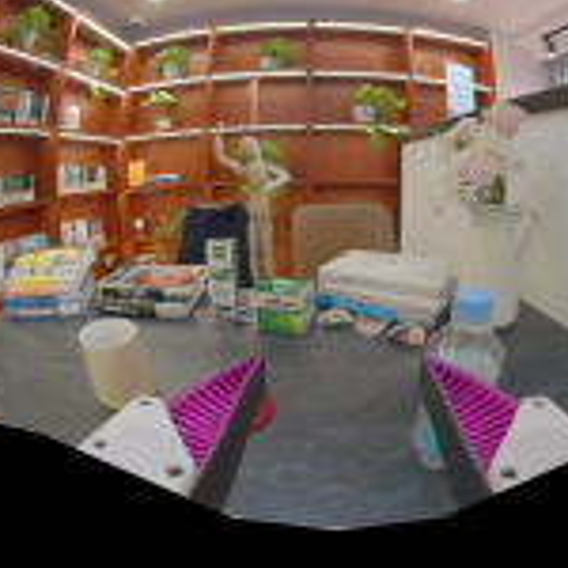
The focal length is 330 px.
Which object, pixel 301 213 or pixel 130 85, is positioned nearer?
pixel 301 213

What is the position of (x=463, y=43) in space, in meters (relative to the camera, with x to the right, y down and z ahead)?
(1.378, -1.884, 1.812)

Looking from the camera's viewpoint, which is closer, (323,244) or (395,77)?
(323,244)

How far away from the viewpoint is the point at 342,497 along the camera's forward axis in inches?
9.42

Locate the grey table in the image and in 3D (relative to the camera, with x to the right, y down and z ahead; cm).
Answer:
(331,388), at (5.5, 13.4, 40.4)

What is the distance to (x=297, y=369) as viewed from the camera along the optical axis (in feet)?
1.477

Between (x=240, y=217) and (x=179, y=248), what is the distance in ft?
0.916

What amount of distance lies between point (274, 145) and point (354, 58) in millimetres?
946

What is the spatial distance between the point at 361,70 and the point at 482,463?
2562mm

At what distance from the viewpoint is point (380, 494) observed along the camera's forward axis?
23.7cm

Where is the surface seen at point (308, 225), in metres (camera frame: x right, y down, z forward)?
(0.087, -0.211, 1.181)

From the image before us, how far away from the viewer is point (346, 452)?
0.295 meters

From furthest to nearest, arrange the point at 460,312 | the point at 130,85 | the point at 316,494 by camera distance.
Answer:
the point at 130,85
the point at 316,494
the point at 460,312

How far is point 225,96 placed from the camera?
2.254 m

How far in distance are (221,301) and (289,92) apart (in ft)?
7.011

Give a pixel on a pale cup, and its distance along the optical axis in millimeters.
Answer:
(115, 361), 331 millimeters

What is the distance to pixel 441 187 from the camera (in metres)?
0.446

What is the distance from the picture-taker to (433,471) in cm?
24.8

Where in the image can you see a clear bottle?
(475, 335)

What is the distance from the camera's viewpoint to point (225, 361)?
47.2cm
